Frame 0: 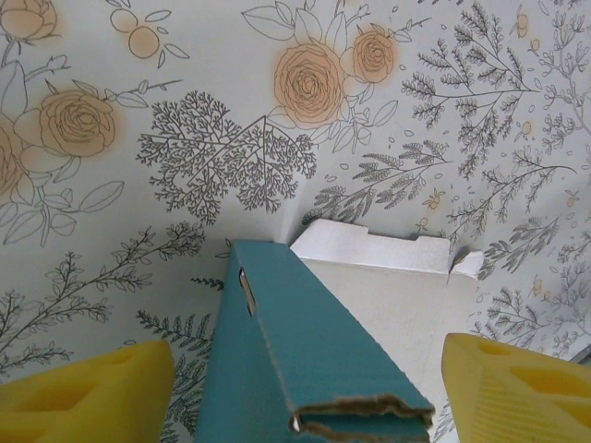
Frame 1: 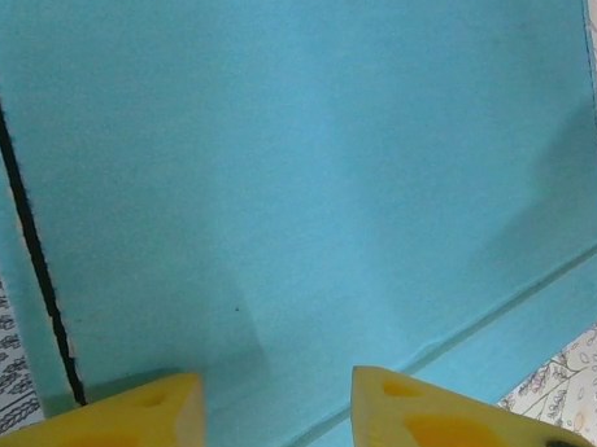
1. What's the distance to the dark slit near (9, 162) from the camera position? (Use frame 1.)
The scene depth at the dark slit near (9, 162) is 7.6 cm.
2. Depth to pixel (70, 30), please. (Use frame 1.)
The scene depth at pixel (70, 30) is 8.0 cm.
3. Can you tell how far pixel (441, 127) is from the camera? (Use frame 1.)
The picture puts pixel (441, 127) at a depth of 14.0 cm.
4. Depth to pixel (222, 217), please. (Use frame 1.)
The camera is separated from pixel (222, 217) by 9.9 cm.
